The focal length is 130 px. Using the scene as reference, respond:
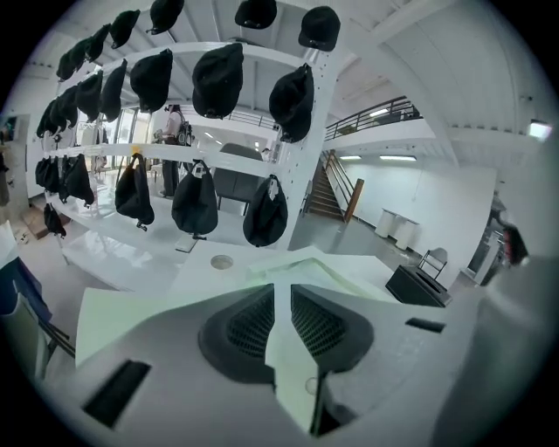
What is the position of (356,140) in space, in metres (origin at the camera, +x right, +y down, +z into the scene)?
(2.235, -2.412, 3.268)

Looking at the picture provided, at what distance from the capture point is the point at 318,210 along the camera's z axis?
3.333m

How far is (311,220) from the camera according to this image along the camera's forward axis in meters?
2.824

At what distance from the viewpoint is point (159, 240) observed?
0.462 meters

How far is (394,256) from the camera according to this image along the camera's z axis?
80.86 inches

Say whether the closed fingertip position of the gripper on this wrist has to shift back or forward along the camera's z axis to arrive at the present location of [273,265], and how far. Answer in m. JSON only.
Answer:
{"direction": "forward", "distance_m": 0.167}

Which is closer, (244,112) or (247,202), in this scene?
(244,112)

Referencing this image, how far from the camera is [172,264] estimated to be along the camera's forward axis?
385 mm

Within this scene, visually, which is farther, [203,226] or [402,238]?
[402,238]

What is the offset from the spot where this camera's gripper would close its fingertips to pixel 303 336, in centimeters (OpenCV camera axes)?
(0.9, 3.6, -2.7)

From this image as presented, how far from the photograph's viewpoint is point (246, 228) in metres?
0.404

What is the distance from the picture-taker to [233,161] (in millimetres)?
386

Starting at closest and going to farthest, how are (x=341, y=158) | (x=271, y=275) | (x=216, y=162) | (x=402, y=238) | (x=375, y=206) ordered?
(x=271, y=275) < (x=216, y=162) < (x=402, y=238) < (x=375, y=206) < (x=341, y=158)

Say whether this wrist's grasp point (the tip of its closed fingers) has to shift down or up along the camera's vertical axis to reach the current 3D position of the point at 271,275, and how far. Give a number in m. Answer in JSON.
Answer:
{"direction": "down", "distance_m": 0.083}

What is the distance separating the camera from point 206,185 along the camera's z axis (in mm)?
365

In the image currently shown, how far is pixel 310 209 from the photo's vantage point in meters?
3.260

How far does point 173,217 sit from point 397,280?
735 mm

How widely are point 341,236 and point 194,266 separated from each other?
2478 millimetres

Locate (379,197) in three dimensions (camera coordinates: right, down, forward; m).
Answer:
(3.023, -0.739, 3.512)

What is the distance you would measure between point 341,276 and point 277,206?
28.1cm

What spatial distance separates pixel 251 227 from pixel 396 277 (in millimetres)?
508

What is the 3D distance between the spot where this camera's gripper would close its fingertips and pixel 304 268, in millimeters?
266

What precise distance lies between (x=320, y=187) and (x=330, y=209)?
872 mm

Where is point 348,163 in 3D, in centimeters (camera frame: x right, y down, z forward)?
(260.1, -228.1, 462.9)

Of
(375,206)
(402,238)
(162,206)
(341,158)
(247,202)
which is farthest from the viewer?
(341,158)

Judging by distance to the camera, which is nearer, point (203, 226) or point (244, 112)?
point (203, 226)

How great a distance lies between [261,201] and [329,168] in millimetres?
4941
